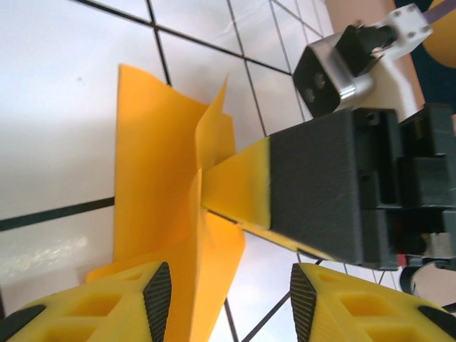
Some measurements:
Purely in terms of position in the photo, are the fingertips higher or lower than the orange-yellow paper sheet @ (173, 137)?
lower

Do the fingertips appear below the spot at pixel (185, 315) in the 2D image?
no

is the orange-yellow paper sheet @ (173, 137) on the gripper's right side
no

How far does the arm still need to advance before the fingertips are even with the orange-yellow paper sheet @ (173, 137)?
roughly 8.6 centimetres

